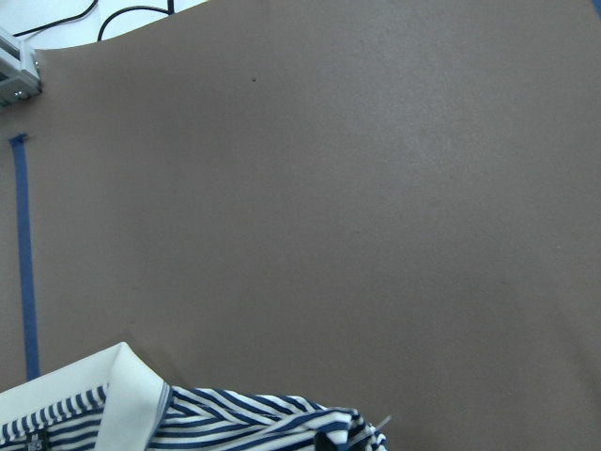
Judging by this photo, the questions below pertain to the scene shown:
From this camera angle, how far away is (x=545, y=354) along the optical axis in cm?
22.2

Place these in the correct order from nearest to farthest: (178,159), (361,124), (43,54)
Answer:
(361,124) → (178,159) → (43,54)

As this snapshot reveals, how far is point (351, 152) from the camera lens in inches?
10.67

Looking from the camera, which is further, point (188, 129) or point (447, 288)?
point (188, 129)

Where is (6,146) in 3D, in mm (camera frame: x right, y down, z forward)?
(-225, -59, 329)

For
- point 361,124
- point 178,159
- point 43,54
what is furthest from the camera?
point 43,54

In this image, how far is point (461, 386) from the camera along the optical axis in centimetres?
22.7

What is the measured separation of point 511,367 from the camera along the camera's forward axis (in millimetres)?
224

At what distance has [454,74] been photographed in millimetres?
269

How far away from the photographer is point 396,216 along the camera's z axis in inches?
10.05

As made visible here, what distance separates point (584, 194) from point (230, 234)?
20.4cm

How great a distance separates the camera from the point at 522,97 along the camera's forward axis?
256 millimetres

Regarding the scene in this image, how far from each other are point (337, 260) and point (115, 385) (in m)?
0.151

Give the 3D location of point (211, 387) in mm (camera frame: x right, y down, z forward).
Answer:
(-53, 96, 256)

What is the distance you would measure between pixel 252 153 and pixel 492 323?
175mm

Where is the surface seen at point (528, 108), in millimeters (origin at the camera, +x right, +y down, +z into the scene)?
(133, -68, 254)

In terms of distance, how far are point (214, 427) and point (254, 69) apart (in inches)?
9.03

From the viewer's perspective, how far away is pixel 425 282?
24.3 centimetres

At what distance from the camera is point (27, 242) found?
30.4cm

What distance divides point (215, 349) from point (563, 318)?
192mm

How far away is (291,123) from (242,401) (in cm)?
17.3

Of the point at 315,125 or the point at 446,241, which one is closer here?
the point at 446,241

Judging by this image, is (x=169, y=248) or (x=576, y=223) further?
(x=169, y=248)
